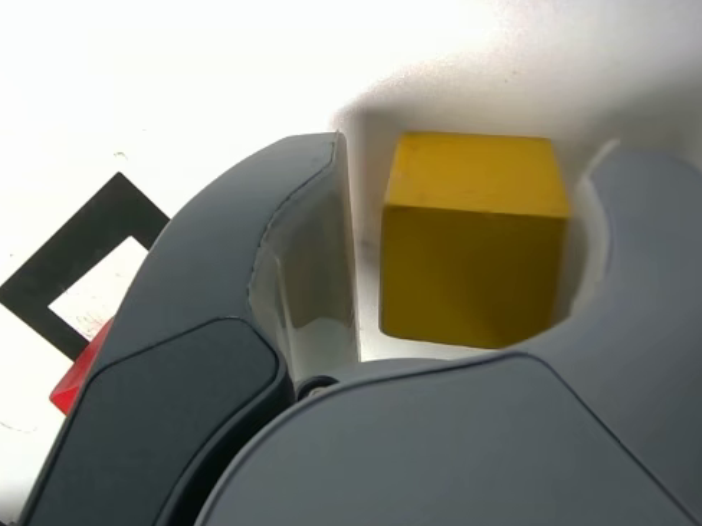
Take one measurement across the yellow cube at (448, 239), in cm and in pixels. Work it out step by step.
Physical size ≈ 3.7 cm
Endpoints: (383, 236), (561, 245)
Apparent size = √((561 − 383)² + (245 − 236)²) = 178 px
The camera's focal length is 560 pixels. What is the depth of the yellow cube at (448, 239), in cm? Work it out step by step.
Distance from the camera = focal length × physical size ÷ apparent size = 560 × 3.7 ÷ 178 = 11.6 cm
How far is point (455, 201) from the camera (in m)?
0.121
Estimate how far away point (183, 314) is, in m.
0.077
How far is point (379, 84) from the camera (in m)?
0.153
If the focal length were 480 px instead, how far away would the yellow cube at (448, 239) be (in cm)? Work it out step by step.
Distance from the camera = focal length × physical size ÷ apparent size = 480 × 3.7 ÷ 178 = 10.0 cm
